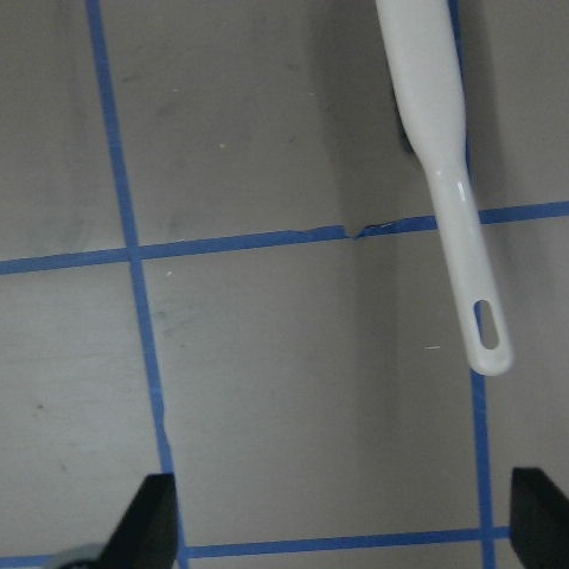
Robot, how far forward along the tool axis is the brush handle seen at (x=417, y=32) from your fingertips, in centimetres? Number only.
16.5
Is the brush handle seen at (x=417, y=32) rightward of where the gripper currently is? (Y/N)
Y
